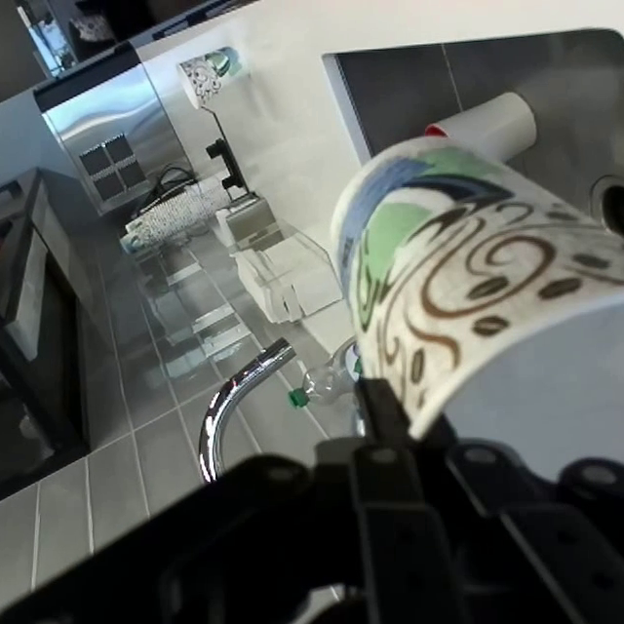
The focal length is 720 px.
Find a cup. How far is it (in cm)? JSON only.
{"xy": [212, 69], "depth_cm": 128.9}
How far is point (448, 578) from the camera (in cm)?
8.9
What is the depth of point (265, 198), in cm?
184.9
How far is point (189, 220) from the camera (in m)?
2.41
